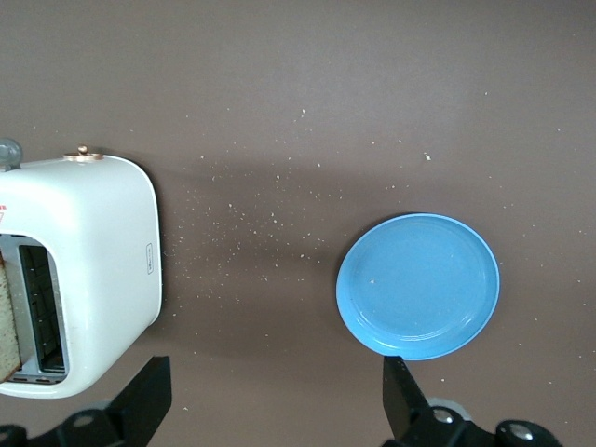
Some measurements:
- To tow the toaster closer to the centre of the photo, which side of it should the rope be tied to, right or left?
- right
- Would a person facing the camera need to reach to their right to get the round blue plate at pixel (x=419, y=278)?
- no
